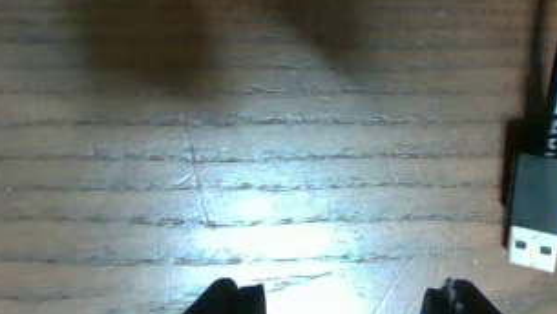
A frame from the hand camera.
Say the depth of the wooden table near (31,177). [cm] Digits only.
13.3
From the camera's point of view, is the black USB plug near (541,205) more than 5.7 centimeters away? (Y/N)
Y.
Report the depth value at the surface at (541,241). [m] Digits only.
0.144
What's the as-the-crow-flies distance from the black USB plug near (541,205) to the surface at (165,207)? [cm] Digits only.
8.8
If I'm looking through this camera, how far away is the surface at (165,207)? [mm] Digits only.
138
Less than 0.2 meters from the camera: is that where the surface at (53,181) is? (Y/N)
Y.
